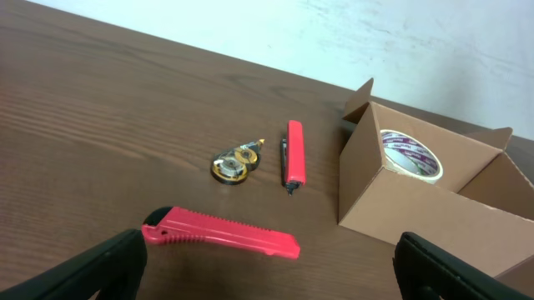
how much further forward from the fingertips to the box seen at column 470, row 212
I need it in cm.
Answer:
Estimated 13 cm.
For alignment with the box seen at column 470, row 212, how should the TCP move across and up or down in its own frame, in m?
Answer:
You'd move 0.19 m right and 0.09 m down.
